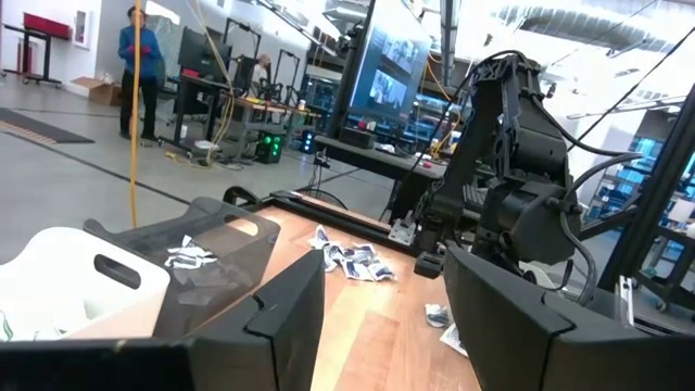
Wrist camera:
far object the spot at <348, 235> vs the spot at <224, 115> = spot at <224, 115>
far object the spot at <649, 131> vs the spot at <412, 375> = spot at <649, 131>
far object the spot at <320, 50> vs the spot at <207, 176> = spot at <320, 50>
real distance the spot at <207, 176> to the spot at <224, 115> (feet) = 3.7
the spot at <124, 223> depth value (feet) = 7.8
